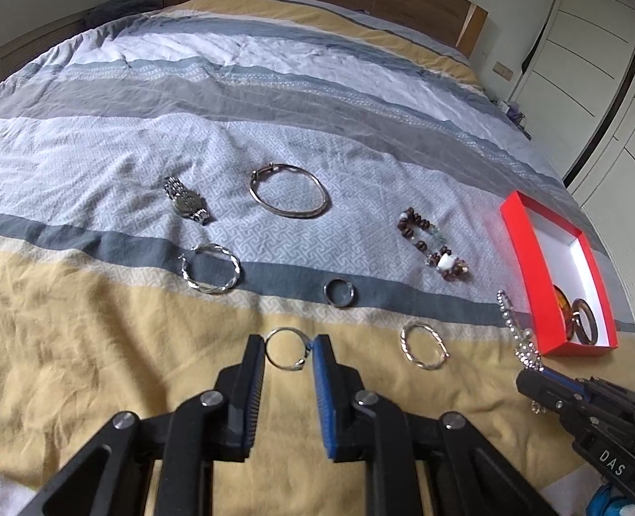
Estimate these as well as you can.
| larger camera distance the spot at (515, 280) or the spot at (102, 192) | spot at (515, 280) |
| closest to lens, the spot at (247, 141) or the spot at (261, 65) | spot at (247, 141) |
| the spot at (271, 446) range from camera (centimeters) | 12.7 |
